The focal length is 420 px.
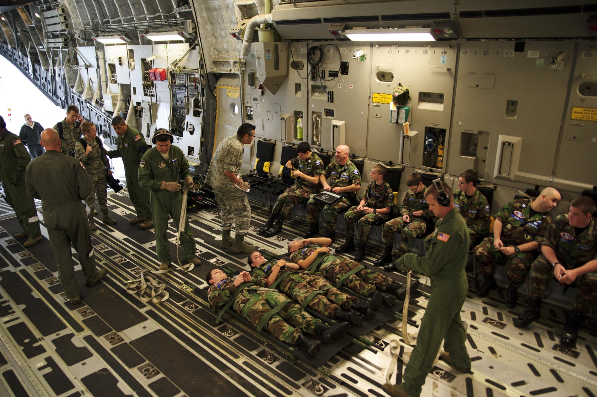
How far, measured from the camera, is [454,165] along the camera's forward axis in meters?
5.75

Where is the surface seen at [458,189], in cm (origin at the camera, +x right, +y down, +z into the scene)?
(204, -11, 534)

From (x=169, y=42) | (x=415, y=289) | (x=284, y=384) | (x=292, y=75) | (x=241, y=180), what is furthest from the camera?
(x=169, y=42)

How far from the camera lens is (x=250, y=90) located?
826 centimetres

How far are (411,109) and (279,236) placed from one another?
2.78 m

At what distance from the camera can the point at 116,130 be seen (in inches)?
258

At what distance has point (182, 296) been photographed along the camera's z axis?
16.5 ft

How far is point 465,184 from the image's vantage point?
5066mm

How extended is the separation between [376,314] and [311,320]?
0.83 metres

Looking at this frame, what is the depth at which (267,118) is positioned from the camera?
8102 millimetres

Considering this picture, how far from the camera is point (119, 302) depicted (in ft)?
16.1

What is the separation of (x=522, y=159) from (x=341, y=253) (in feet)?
8.67

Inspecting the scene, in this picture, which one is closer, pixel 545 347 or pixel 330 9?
pixel 545 347

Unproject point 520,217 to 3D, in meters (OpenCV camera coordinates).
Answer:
(2.52, 0.22, 4.76)

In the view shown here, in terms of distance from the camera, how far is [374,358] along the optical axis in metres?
3.92

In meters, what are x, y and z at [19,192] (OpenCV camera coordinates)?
(-4.18, -0.09, 6.30)

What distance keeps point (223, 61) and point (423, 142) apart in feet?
15.3

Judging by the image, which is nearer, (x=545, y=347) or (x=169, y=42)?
(x=545, y=347)

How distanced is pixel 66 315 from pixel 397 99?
4944 mm

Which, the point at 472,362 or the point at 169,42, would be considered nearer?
the point at 472,362

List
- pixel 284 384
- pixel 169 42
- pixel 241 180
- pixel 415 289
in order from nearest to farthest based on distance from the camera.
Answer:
pixel 284 384
pixel 415 289
pixel 241 180
pixel 169 42

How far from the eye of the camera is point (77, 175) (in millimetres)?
4691

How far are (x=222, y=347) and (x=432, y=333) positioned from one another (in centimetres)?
201
